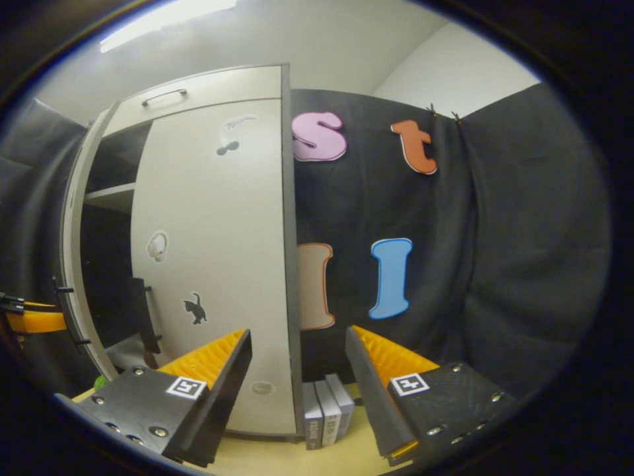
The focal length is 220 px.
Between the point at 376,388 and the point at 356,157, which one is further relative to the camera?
the point at 356,157

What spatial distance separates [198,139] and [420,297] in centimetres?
78.1

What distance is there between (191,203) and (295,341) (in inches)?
10.37

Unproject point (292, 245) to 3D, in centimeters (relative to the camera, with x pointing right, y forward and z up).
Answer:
(-3.1, 27.2, -1.1)

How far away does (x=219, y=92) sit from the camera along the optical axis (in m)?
0.28

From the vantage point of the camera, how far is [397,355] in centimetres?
9.8

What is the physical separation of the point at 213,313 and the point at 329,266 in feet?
1.30

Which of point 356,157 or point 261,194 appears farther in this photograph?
point 356,157

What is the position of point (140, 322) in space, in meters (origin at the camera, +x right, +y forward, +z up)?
(-0.250, 0.203, -0.138)

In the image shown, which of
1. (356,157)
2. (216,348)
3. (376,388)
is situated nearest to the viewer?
(376,388)

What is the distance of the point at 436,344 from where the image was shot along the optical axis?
69.5 cm

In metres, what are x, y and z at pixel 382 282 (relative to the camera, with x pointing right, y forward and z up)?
(0.208, 0.628, -0.156)

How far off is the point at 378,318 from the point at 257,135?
2.202ft

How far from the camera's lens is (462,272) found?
0.65 metres

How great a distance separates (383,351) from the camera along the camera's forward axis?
0.350ft

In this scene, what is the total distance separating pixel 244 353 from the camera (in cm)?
11.6

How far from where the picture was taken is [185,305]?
9.61 inches

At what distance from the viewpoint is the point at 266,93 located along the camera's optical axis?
0.950 feet

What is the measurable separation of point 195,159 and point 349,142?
20.23 inches

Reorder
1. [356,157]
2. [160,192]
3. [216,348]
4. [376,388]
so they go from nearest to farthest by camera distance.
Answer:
1. [376,388]
2. [216,348]
3. [160,192]
4. [356,157]

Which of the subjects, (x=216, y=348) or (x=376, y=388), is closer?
(x=376, y=388)

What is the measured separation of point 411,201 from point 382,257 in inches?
9.03

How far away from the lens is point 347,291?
0.62 meters
